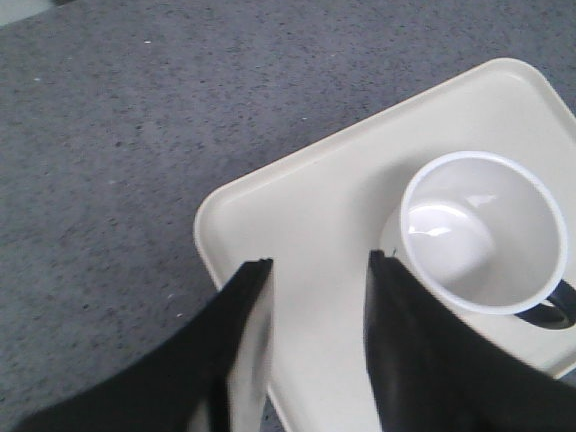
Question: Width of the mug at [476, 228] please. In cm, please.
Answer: Approximately 10 cm

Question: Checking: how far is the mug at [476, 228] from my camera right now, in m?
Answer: Approximately 0.36 m

